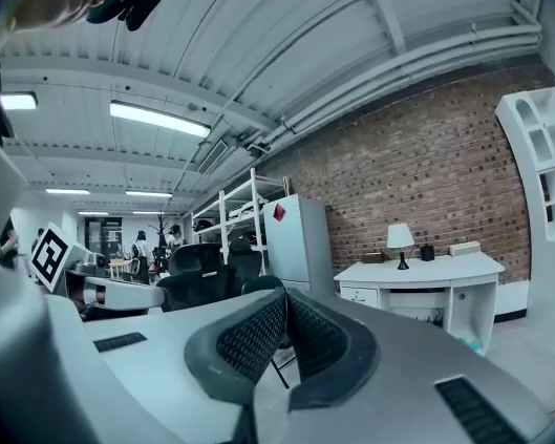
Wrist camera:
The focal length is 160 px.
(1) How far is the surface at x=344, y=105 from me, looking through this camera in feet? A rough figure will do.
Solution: 5
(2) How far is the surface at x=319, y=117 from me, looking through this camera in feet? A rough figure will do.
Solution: 5
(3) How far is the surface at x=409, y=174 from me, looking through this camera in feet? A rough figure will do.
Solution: 4
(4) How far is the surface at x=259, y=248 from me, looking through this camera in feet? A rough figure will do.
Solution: 6
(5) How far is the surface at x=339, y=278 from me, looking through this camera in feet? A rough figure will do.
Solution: 4
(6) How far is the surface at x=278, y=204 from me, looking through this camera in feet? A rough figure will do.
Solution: 5
